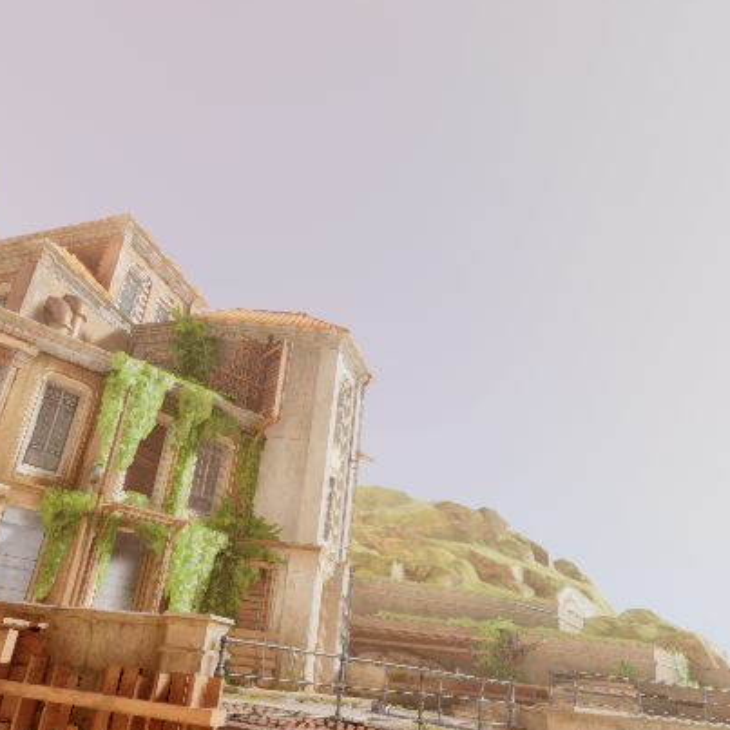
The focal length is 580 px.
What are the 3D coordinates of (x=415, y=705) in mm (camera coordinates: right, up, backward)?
(1685, -11532, -18549)

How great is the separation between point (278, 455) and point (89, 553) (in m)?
7.21

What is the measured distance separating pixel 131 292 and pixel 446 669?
20.2 meters

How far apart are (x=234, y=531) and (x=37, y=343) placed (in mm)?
8528

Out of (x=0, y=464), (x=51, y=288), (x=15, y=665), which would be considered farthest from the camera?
(x=51, y=288)

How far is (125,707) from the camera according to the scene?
17.3 ft

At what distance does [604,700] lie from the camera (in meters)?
19.2

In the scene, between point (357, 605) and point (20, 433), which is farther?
point (357, 605)

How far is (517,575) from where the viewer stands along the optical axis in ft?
108

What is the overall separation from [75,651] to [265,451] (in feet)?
47.6

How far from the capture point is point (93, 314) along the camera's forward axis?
71.4 feet

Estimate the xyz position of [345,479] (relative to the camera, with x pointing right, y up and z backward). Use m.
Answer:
(-0.85, -4.67, -22.74)

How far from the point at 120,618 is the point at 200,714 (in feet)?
5.84

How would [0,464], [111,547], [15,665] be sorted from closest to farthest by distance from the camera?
1. [15,665]
2. [0,464]
3. [111,547]

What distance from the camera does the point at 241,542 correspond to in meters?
18.7

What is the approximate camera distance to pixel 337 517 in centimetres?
2190

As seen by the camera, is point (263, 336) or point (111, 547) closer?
point (111, 547)

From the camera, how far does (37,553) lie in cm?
1492

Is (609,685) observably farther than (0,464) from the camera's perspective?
Yes

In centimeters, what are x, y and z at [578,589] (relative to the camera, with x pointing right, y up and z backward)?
(1287, -1382, -3486)

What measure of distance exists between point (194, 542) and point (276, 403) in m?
5.58

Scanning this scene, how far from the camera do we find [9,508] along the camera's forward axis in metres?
14.8

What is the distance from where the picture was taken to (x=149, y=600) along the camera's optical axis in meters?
16.4
